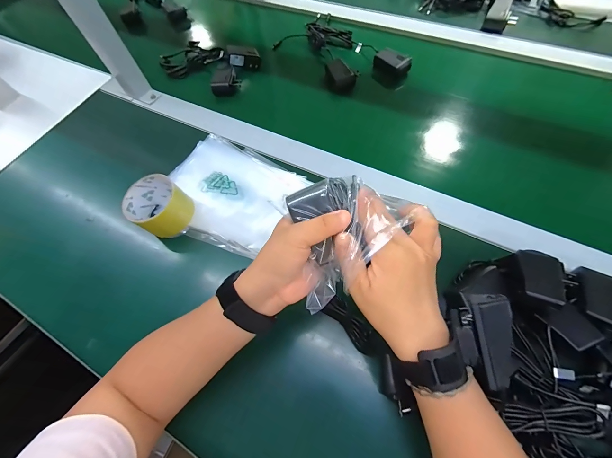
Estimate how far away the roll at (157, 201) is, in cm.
42.8
